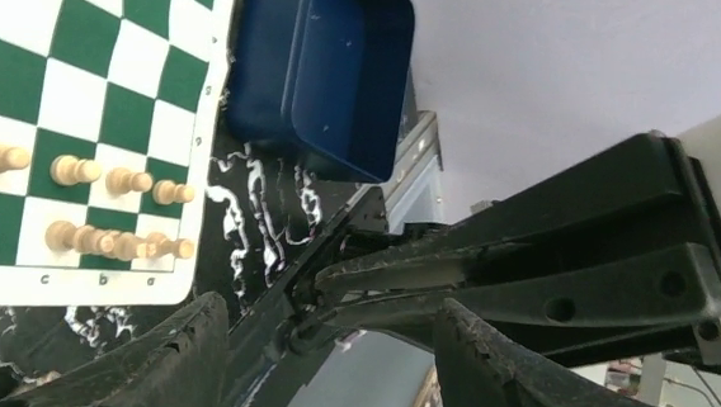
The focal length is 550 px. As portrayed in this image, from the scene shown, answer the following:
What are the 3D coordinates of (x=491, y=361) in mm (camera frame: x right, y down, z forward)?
(22, 27, 93)

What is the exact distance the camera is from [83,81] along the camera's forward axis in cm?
30.3

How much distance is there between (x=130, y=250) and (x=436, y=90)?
53.8cm

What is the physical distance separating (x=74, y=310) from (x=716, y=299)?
308 mm

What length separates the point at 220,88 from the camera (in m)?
0.40

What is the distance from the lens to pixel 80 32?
0.980ft

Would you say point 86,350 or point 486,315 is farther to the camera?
point 86,350

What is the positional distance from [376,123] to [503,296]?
39.1 cm

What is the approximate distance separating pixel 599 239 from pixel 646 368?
0.54 meters

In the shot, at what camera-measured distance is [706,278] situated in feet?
0.54

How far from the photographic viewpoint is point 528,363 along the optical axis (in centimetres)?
9.4

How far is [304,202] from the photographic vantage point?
514 mm

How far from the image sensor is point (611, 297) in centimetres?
17.5

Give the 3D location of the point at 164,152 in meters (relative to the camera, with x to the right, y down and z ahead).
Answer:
(-0.129, -0.033, 0.359)

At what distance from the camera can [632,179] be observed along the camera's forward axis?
18.1 centimetres

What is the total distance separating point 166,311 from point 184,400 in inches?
11.33

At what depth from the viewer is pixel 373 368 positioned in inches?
26.88

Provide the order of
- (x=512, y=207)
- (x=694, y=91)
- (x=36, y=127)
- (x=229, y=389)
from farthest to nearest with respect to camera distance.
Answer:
(x=694, y=91) → (x=229, y=389) → (x=36, y=127) → (x=512, y=207)

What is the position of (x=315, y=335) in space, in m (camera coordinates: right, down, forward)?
(-0.045, 0.132, 0.542)

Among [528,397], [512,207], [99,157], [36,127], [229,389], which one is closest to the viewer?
[528,397]

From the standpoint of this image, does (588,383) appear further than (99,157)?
No

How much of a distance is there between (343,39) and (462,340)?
478mm

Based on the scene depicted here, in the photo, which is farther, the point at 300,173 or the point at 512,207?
the point at 300,173
